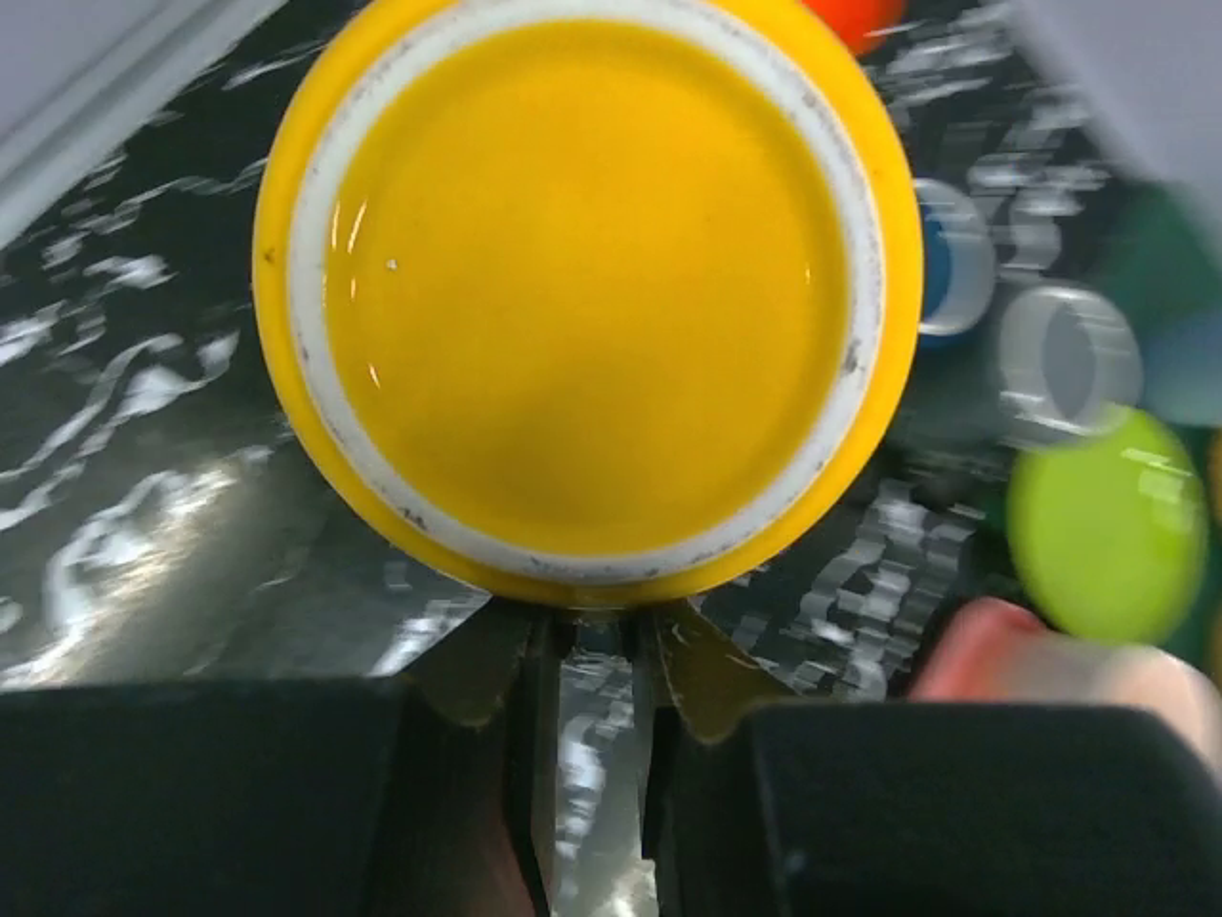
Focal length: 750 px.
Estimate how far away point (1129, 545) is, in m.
0.473
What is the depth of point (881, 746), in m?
0.035
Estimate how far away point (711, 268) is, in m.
0.089
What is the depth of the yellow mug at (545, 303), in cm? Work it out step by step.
Real size ≈ 8.1 cm
Edges: (256, 303), (919, 303)
Size in pixels = 919 - 256 = 663 px
Depth = focal length * real size / size in pixels = 750 * 8.1 / 663 = 9.2 cm
